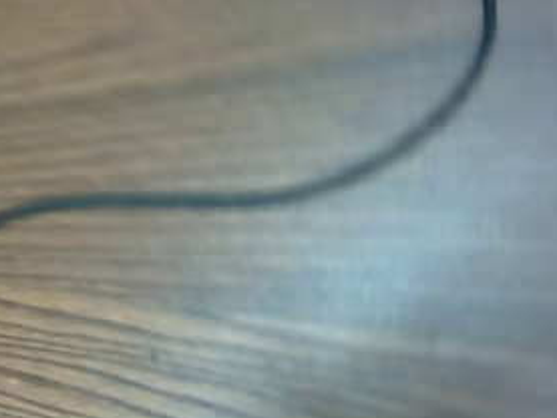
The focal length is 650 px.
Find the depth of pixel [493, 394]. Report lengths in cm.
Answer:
24.4 cm
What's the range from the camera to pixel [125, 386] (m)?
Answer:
0.267 m
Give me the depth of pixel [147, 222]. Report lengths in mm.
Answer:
277 mm
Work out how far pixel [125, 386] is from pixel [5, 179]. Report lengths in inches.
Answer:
4.5 in
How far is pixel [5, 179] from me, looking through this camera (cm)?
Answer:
29.4 cm
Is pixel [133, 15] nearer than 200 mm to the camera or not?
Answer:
nope
